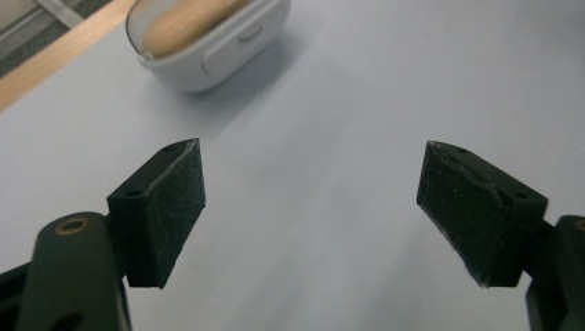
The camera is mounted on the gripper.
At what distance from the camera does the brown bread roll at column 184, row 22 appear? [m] ~0.208 meters
